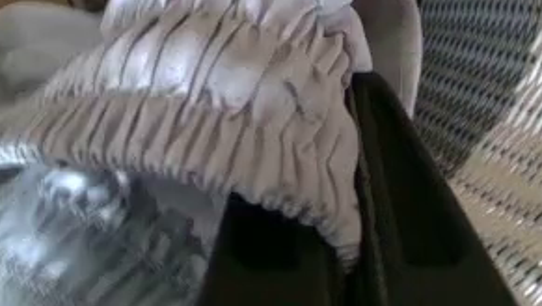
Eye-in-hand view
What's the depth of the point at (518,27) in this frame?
I'd say 46.1 cm.
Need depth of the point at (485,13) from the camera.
It's roughly 49.9 cm from the lens.
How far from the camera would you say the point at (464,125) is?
Maybe 48.3 cm.
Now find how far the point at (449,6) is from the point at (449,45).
Estimated: 3.8 cm.
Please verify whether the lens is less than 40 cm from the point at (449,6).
No
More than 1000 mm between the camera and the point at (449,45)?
No
